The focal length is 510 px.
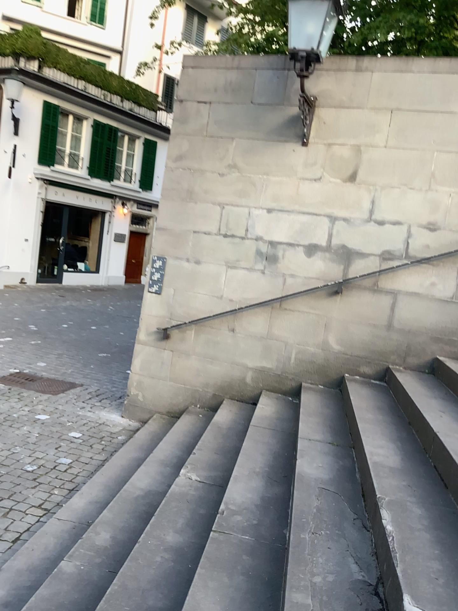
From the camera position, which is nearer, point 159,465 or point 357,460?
point 357,460

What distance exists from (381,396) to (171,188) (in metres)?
2.65

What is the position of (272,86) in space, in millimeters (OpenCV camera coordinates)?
(382, -1855, 4445)

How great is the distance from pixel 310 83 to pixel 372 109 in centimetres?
60

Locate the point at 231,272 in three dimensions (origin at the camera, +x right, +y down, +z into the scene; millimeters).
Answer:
(29, -241, 4609)

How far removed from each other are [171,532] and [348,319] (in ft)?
8.08

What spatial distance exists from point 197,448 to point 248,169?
8.06 ft

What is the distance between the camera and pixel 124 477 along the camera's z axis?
3.39 metres

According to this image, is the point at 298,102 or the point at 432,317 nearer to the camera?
the point at 432,317

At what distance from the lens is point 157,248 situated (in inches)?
192

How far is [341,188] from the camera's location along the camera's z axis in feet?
14.0

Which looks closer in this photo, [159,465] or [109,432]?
[159,465]

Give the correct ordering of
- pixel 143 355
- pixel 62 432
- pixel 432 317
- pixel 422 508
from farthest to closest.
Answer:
pixel 143 355
pixel 62 432
pixel 432 317
pixel 422 508

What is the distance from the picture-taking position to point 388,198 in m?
4.15

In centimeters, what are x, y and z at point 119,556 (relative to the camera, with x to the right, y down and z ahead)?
(-51, 120, 238)

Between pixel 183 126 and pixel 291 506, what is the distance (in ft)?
11.8

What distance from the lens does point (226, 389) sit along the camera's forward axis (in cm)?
464

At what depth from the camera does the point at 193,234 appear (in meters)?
4.73

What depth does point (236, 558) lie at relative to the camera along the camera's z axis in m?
2.03

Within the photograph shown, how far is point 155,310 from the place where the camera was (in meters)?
4.87

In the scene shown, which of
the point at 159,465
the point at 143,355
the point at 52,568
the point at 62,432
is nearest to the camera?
the point at 52,568

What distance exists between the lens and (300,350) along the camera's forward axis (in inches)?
174

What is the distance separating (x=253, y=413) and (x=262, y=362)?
2.01ft
